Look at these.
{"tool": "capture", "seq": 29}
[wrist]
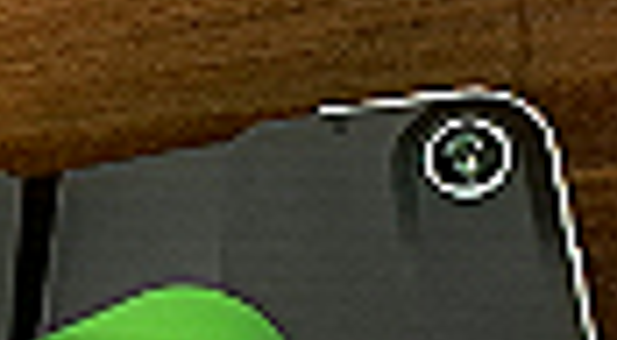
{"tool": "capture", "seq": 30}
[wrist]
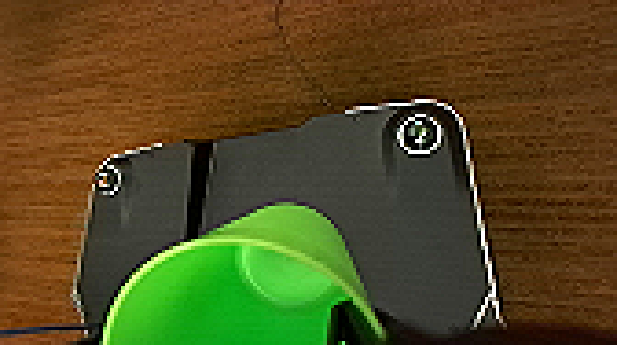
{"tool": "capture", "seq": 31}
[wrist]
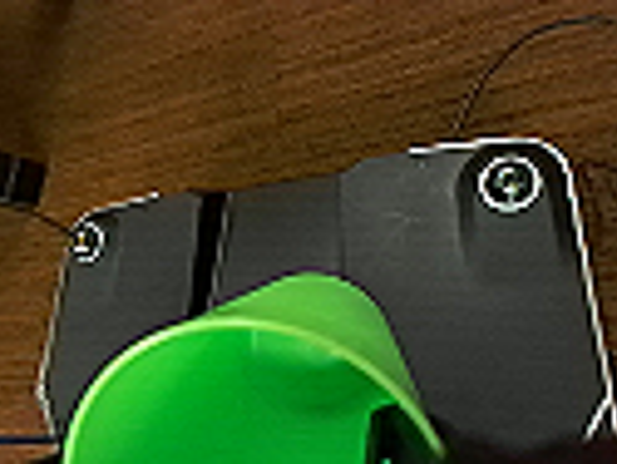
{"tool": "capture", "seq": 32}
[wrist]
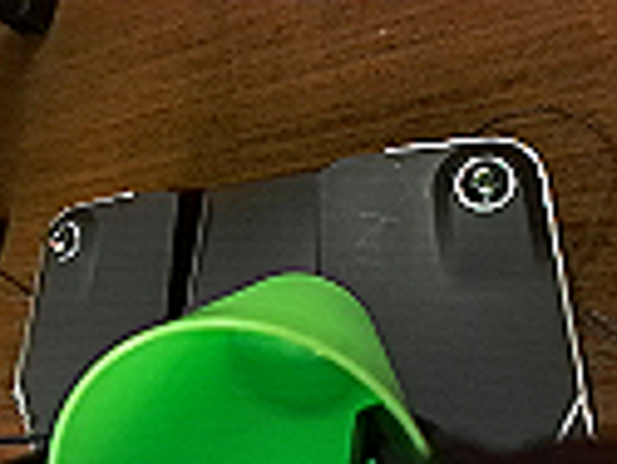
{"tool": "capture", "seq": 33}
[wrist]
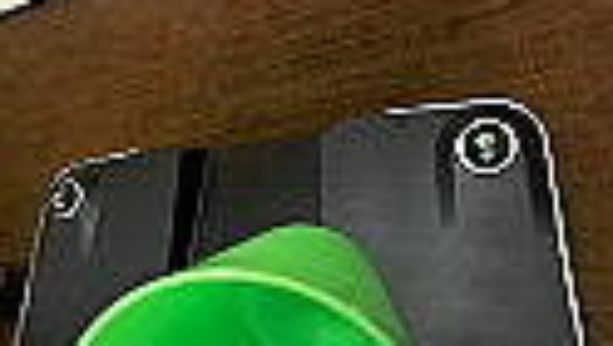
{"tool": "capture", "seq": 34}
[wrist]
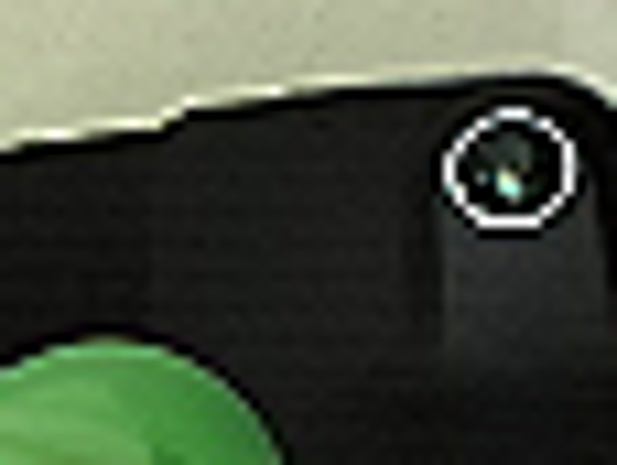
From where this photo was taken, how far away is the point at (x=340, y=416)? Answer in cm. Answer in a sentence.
The z-distance from the camera to the point at (x=340, y=416) is 44.3 centimetres.

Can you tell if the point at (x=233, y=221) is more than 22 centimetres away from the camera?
Yes.

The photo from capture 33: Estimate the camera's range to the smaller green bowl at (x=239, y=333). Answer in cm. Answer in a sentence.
Along the camera's viewing axis, the smaller green bowl at (x=239, y=333) is 17.5 centimetres out.

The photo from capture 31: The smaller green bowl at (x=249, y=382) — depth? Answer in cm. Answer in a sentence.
From the lens, the smaller green bowl at (x=249, y=382) is about 17.7 centimetres away.

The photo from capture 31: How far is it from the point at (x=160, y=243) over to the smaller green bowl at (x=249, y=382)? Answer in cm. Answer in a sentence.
The point at (x=160, y=243) and the smaller green bowl at (x=249, y=382) sit about 44.3 centimetres from each other.

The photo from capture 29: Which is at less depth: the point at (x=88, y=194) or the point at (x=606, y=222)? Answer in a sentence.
Between the point at (x=88, y=194) and the point at (x=606, y=222), the lens is nearest to the point at (x=88, y=194).

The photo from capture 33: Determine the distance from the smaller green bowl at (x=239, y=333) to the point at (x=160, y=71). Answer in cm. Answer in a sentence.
Taking depth into account, the smaller green bowl at (x=239, y=333) and the point at (x=160, y=71) are 88.9 centimetres apart.

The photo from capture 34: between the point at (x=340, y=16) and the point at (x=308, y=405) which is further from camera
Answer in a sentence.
Between the point at (x=340, y=16) and the point at (x=308, y=405), the greater distance from the camera belongs to the point at (x=340, y=16).

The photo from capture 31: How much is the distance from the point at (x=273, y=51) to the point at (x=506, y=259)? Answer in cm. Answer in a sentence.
The 3D distance between the point at (x=273, y=51) and the point at (x=506, y=259) comes to 67.6 centimetres.

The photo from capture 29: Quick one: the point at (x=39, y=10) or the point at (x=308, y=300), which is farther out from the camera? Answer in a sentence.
Between the point at (x=308, y=300) and the point at (x=39, y=10), the object deeper in the scene is the point at (x=39, y=10).

